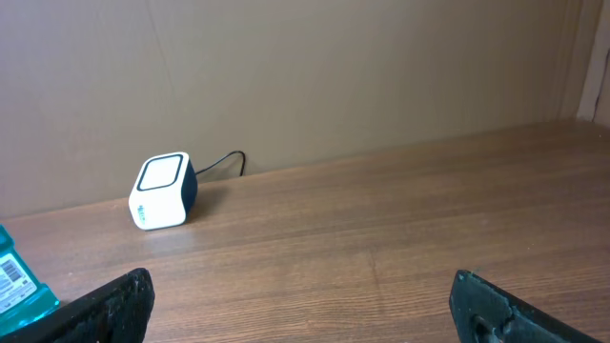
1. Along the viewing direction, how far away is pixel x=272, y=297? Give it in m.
0.337m
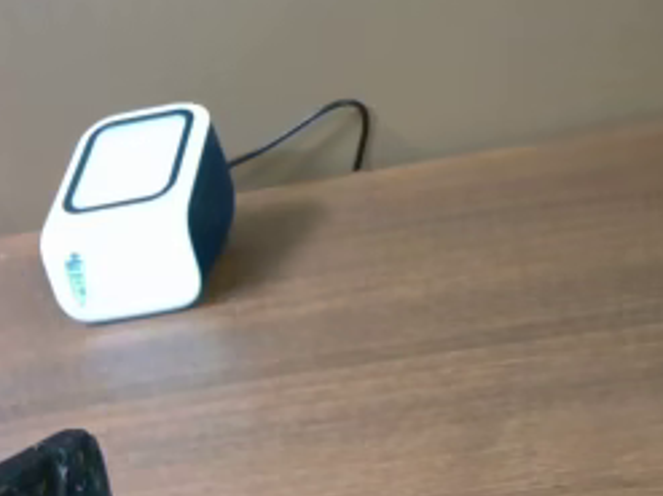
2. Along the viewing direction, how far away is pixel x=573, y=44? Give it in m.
0.583m
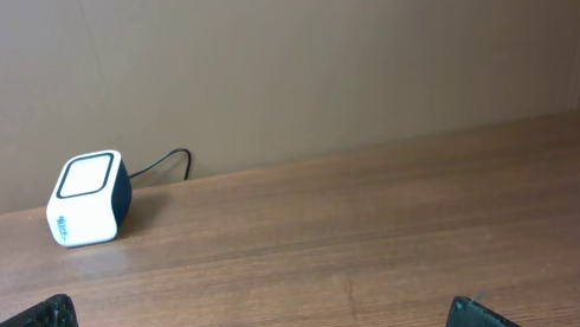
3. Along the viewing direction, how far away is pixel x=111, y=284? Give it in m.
0.409m
